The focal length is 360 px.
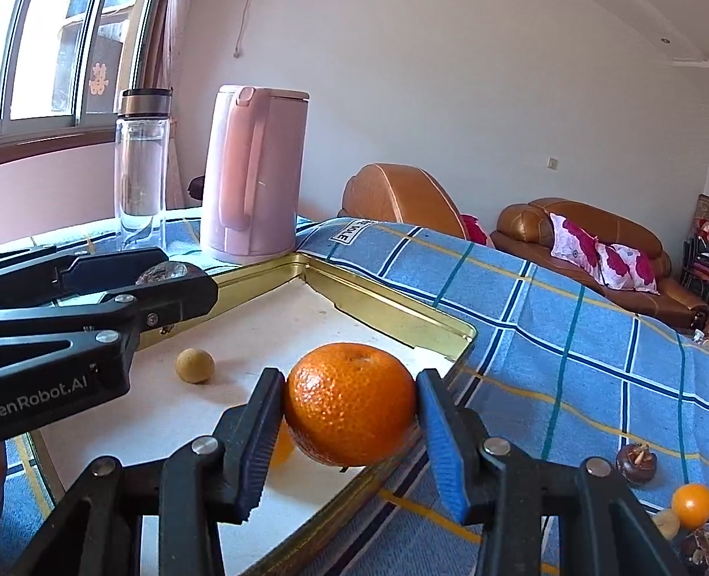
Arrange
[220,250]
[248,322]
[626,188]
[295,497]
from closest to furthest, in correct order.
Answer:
[295,497] < [248,322] < [220,250] < [626,188]

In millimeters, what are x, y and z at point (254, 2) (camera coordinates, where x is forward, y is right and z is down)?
(1812, -691, -2003)

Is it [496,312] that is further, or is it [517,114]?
[517,114]

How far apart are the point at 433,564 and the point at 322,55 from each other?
259.0cm

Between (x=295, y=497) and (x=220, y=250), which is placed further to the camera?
(x=220, y=250)

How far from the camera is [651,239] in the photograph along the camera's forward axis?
243.0 centimetres

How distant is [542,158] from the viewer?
2.420 metres

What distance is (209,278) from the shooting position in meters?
0.145

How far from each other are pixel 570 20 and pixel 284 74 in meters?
2.432

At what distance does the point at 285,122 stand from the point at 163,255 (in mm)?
289

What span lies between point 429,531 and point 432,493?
0.092 feet

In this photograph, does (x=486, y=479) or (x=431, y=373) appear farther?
(x=431, y=373)

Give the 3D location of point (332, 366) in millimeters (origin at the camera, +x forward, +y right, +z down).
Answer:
(110, -7, 25)

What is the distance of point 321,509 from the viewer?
114mm

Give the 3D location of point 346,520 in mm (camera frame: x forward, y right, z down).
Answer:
(151, -3, 117)

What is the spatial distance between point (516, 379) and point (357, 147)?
2.322 m

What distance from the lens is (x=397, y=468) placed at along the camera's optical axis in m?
0.194

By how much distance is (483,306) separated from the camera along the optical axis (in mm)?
372

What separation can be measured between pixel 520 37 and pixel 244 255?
284.7 cm

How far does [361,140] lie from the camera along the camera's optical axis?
2.331 meters

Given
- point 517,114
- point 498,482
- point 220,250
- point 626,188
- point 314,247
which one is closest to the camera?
point 498,482

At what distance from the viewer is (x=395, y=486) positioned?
0.182 m

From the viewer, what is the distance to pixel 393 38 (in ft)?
6.633
